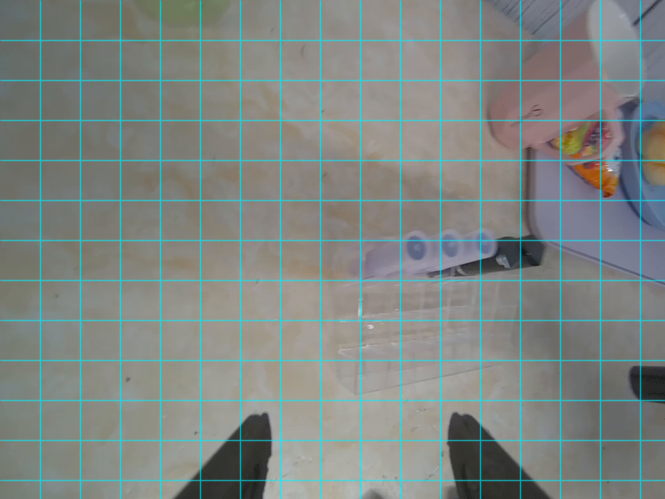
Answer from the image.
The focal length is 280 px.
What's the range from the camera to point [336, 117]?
approximately 10.1 in
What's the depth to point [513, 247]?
approximately 6.7 in
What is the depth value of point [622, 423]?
approximately 12.6 in
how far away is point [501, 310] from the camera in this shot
approximately 11.2 in
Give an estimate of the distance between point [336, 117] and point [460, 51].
approximately 7.4 in
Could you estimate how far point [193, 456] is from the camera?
approximately 7.2 in
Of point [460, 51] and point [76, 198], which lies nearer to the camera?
point [76, 198]
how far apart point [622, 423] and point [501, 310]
approximately 9.6 in
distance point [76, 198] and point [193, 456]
approximately 6.7 in
